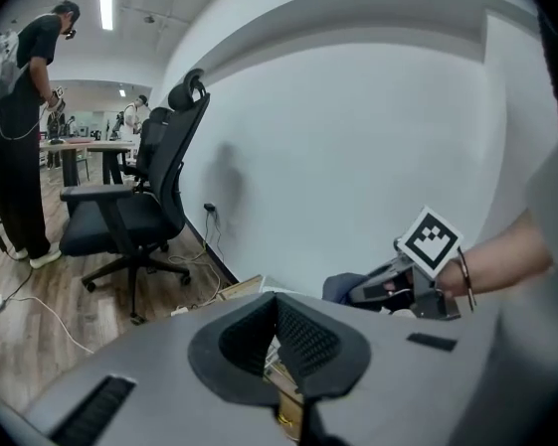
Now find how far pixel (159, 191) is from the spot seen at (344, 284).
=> Roughly 0.701 m
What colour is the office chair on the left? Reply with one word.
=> Black
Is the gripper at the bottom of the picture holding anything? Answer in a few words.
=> No, it looks empty.
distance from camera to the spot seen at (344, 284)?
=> Roughly 0.234 m
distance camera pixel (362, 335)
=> Roughly 0.054 m
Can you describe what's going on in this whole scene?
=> This is a wide, fisheye-like view of a bright indoor workspace with pale walls and a wood-look floor, seen from just above a grey surface. Someone's arm reaches in from the right with a device bearing a square black-and-white marker, near something dark blue-grey. On the left are office chairs, a table and a standing person in dark clothes, with more people further back.
